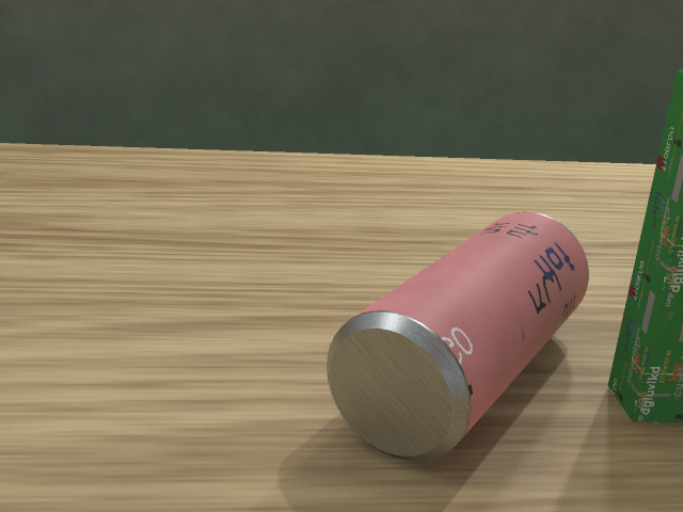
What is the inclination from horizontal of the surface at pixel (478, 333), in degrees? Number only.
46
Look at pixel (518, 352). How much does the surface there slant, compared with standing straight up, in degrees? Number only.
8
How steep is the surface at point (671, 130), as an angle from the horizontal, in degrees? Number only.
90
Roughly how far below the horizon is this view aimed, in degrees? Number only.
23
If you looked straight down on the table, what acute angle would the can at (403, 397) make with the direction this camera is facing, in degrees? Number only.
31
